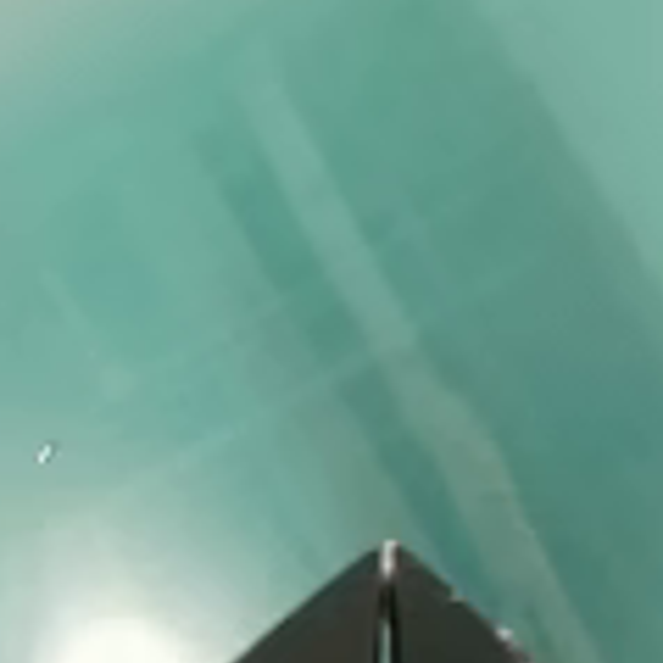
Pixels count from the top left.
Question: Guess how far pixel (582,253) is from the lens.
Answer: 470 mm

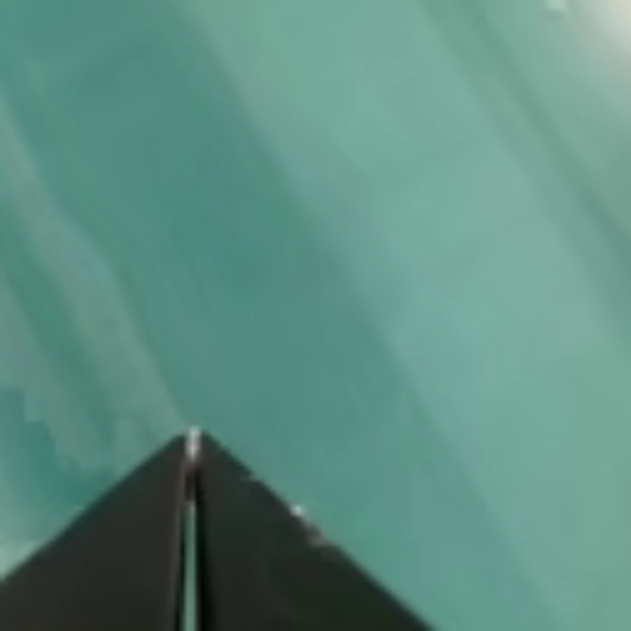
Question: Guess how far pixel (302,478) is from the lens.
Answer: 452 mm

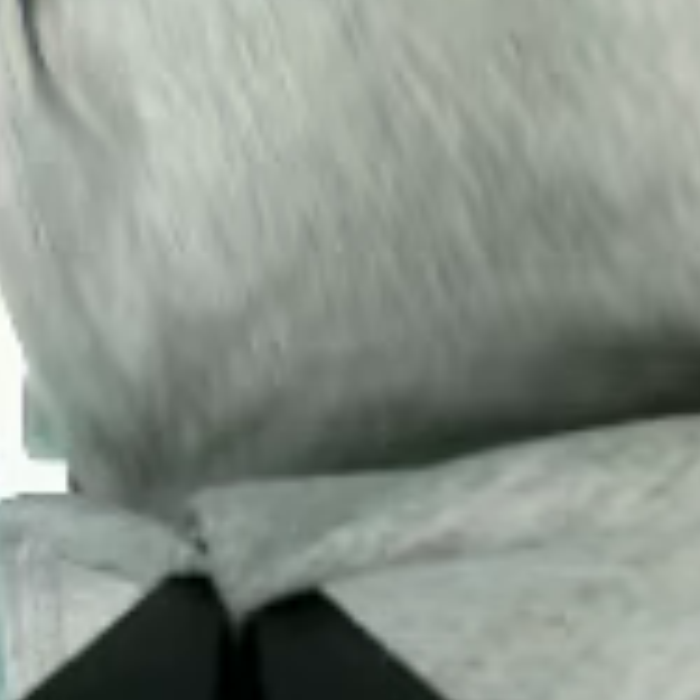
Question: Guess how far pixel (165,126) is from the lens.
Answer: 249 mm

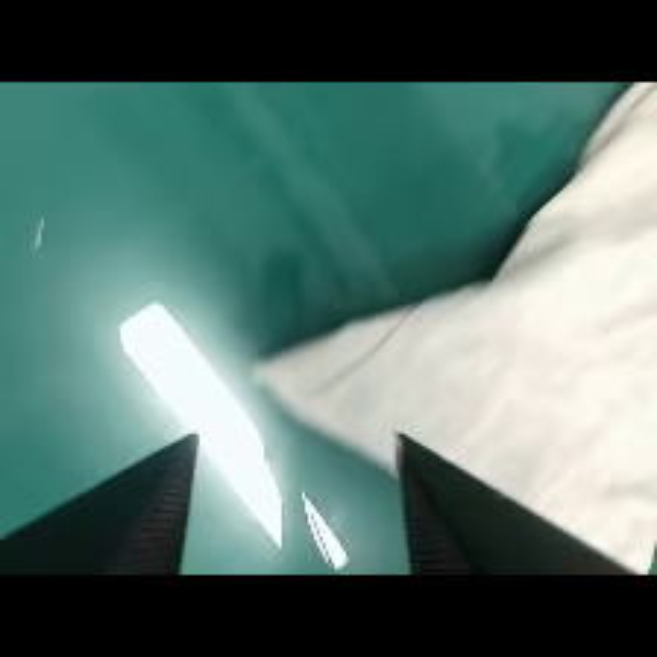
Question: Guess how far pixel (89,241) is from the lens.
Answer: 360 mm

